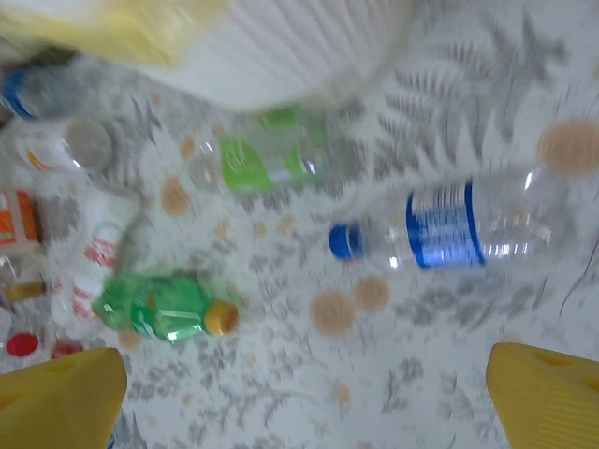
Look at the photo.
Input: If every pixel's x is replaced by image width minus x, does the green-labelled bottle near (169,309) then sit to the left or right of the blue cap near (343,238)?
Output: Right.
Input: Which is more likely to get stuck when fed through a small hole, the blue cap near (343,238) or the green-labelled bottle near (169,309)?
Output: The green-labelled bottle.
Input: If the green-labelled bottle near (169,309) were in the middle of the frame, which direction, left or right, would the camera turn to put the blue cap near (343,238) there instead?
Output: Right.
